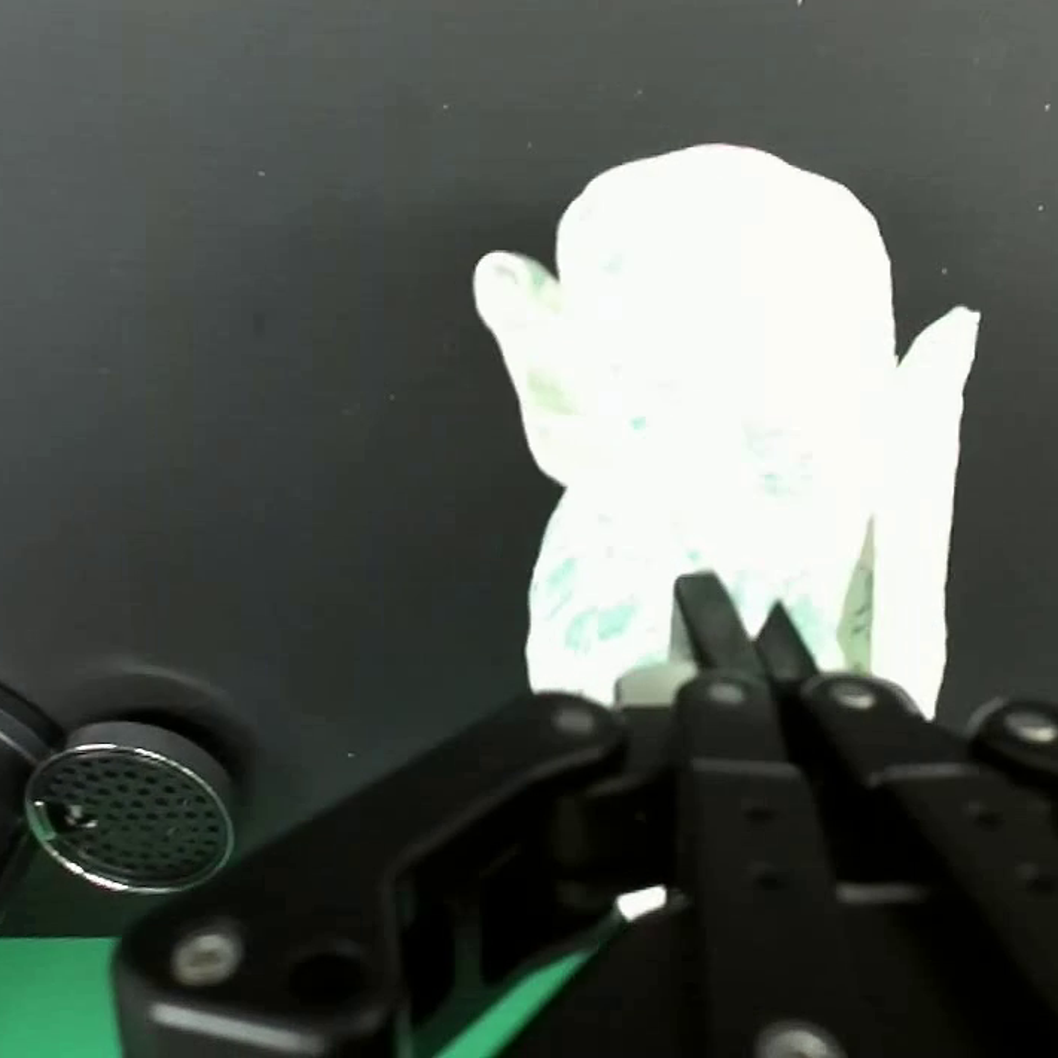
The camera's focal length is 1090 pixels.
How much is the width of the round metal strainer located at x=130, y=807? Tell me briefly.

Measured across, the round metal strainer located at x=130, y=807 comes to 9.4 cm.

